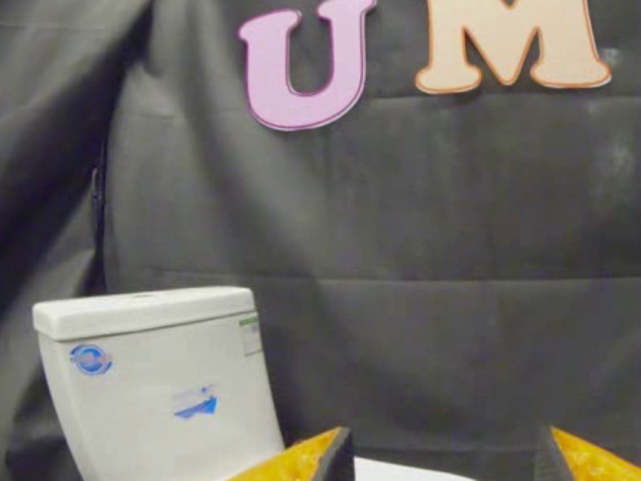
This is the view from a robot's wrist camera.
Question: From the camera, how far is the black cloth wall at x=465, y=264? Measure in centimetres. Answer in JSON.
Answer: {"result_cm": 75.9}

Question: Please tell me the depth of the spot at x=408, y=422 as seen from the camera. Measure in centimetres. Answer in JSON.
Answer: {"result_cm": 80.0}

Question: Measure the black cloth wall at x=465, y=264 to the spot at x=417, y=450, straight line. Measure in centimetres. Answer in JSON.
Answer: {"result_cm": 41.6}

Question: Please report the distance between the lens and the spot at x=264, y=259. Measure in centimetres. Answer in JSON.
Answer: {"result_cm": 89.2}

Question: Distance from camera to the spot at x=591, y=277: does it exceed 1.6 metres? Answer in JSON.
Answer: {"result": false}

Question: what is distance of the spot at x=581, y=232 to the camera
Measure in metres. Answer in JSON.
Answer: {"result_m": 0.680}

